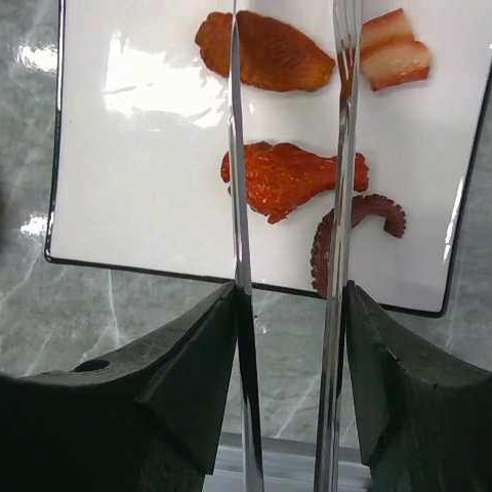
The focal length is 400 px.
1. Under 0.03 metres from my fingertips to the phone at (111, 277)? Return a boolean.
No phone in this image
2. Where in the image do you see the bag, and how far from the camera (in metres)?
Not in frame
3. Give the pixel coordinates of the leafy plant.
Not found
